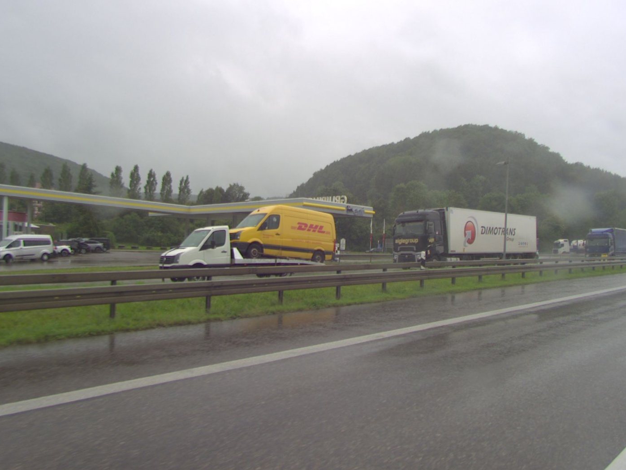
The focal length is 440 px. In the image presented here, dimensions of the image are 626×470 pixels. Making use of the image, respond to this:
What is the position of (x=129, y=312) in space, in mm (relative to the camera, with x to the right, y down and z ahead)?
(-4082, 1663, 9661)

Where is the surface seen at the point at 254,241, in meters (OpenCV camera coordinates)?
(-2.55, 0.26, 19.08)

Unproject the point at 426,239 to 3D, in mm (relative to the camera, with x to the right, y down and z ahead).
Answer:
(6863, 293, 27394)

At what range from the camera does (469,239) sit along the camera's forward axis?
3057 cm

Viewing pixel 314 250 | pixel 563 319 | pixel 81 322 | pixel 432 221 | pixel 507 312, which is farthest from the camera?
pixel 432 221

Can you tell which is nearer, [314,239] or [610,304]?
[610,304]

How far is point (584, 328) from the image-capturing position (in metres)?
8.20

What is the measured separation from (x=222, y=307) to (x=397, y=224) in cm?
2033

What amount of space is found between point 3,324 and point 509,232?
1133 inches

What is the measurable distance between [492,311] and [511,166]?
2251 centimetres

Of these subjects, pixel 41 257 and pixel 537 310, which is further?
pixel 41 257

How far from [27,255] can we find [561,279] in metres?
39.6

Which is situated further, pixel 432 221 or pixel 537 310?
pixel 432 221

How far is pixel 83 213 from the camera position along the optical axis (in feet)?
227

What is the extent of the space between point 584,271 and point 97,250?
5560 cm

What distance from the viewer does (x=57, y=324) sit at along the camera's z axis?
7.19 metres

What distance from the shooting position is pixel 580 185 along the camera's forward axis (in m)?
2.07

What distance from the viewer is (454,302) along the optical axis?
11493mm

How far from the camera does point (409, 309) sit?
10.4 m

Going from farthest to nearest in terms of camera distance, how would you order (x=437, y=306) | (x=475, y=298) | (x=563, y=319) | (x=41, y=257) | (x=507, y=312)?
(x=41, y=257) → (x=475, y=298) → (x=437, y=306) → (x=507, y=312) → (x=563, y=319)

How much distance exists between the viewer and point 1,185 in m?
45.0

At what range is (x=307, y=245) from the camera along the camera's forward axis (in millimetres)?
20698

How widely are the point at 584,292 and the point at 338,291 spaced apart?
7.88 meters
